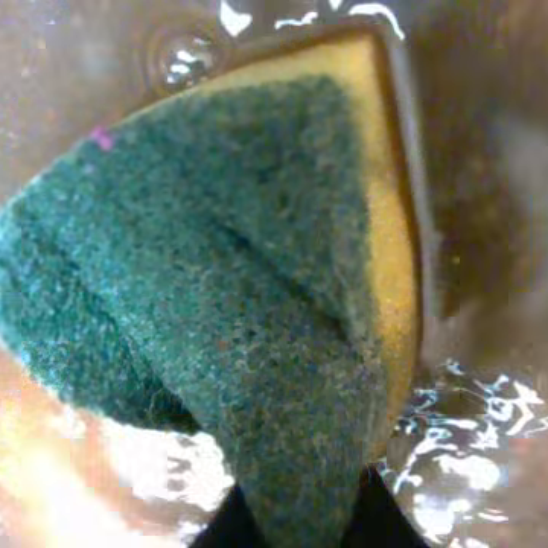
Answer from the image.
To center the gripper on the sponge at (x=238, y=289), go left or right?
left
